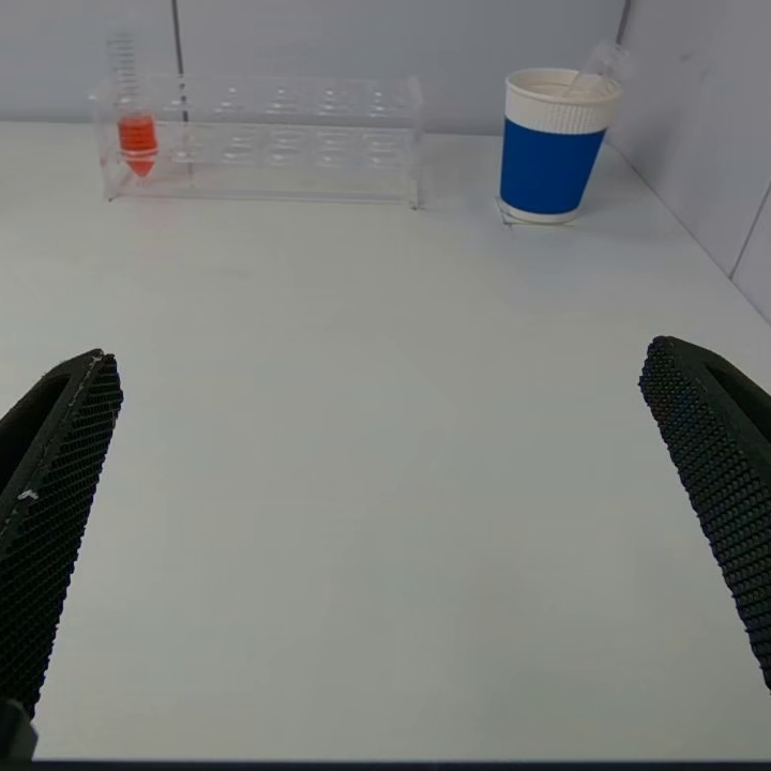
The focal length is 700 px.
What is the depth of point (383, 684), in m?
0.23
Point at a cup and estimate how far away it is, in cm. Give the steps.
Pixel: (553, 121)
Opposite edges: (555, 223), (565, 69)
Size in pixels = sqrt((565 - 555)^2 + (223 - 69)^2) = 154 px
Physical size ≈ 10.9 cm
Distance from the camera = focal length * physical size / size in pixels = 700 * 10.9 / 154 = 49.5 cm
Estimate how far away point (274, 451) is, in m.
0.31
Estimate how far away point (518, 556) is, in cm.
27.0
